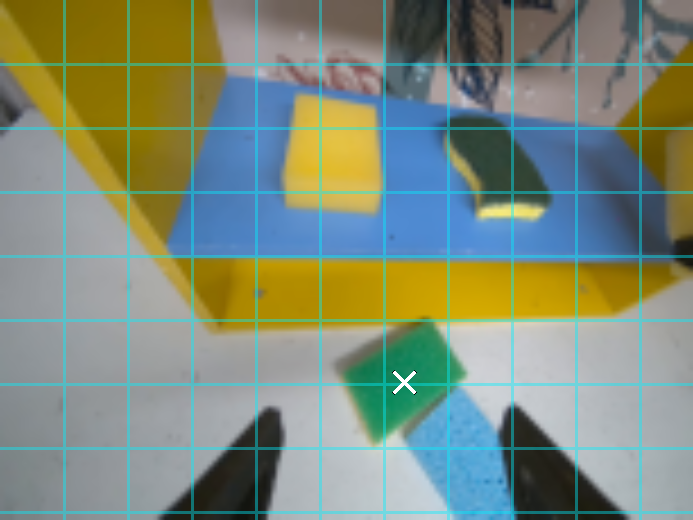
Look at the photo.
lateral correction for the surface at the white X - Right.
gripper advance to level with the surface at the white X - 144 millimetres.
